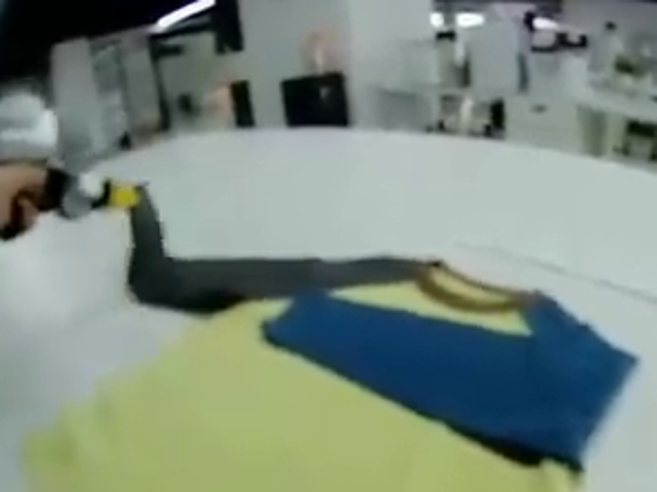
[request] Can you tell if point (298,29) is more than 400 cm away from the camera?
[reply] no
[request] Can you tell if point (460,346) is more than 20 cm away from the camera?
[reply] yes
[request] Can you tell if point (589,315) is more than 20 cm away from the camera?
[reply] yes
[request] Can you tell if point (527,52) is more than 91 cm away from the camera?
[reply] yes
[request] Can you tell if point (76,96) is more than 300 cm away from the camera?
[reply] yes
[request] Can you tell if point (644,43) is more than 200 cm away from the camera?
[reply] yes
